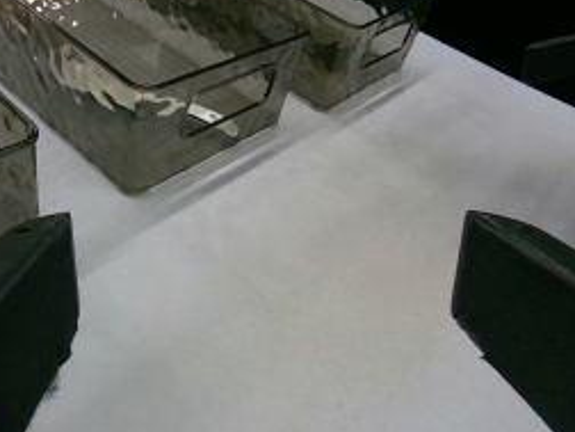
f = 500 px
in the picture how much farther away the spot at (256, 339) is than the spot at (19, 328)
around 17.6 cm

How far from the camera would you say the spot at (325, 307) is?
around 27.3 cm

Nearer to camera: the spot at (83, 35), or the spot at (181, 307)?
the spot at (181, 307)

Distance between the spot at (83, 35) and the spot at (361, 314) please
around 31.9 cm

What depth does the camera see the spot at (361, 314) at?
around 27.8 cm

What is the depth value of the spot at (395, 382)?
around 25.3 cm

